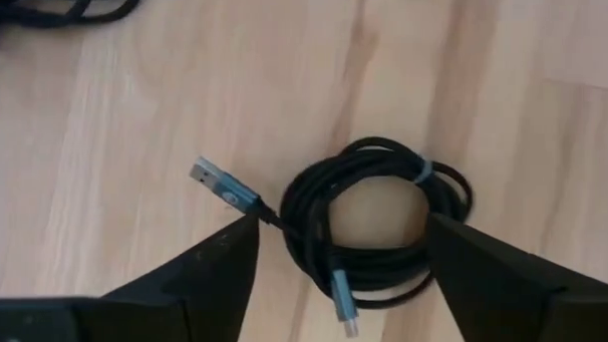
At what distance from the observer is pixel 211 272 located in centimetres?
6.8

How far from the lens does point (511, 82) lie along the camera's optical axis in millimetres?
162

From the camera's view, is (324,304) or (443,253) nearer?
(443,253)

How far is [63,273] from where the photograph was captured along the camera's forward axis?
0.177 metres

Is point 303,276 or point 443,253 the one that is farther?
point 303,276

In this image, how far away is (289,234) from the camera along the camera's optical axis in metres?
0.157

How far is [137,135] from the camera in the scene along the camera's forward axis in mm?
173

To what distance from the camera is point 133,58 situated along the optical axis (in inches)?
6.80

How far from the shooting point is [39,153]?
0.177 m

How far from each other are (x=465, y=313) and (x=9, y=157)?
0.742ft

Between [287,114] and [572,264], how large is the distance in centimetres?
16.7

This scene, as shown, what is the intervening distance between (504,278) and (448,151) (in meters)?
0.108

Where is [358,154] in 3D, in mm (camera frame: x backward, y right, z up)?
(-158, 27, 8)

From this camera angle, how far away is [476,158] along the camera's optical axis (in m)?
0.164

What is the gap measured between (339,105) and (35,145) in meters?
0.164

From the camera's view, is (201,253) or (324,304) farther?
(324,304)

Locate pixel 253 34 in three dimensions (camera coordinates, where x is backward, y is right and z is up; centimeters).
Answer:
(-16.9, -2.6, 7.1)

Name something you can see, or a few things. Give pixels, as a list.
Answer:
- coiled black usb-c cable [375,230]
